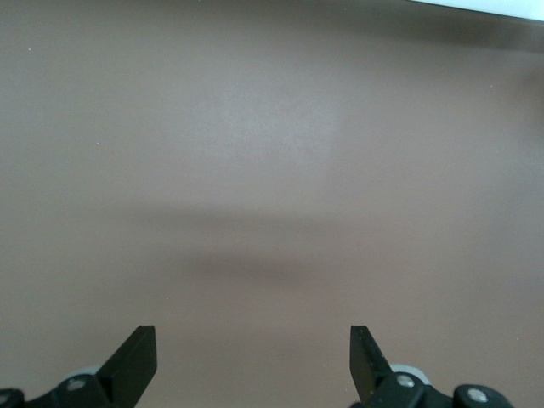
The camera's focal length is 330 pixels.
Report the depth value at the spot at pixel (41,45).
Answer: 508 millimeters
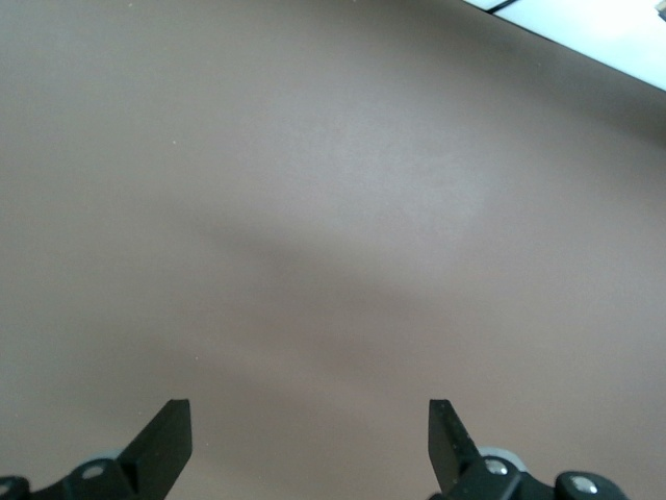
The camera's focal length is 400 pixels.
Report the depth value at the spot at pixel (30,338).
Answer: 550 millimeters
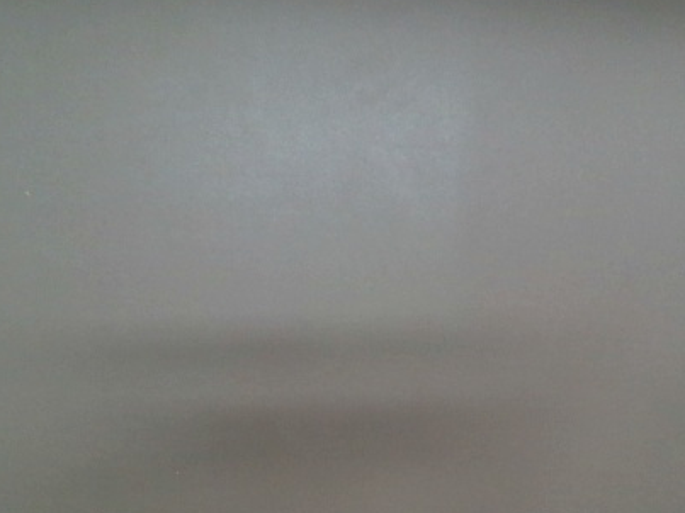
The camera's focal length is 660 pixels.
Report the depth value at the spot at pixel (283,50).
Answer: 590 millimeters
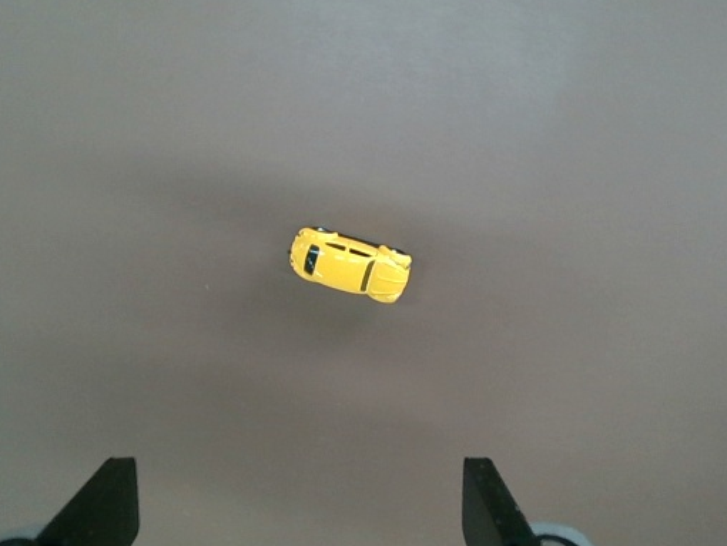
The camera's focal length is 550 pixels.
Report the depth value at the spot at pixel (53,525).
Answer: 116 millimeters
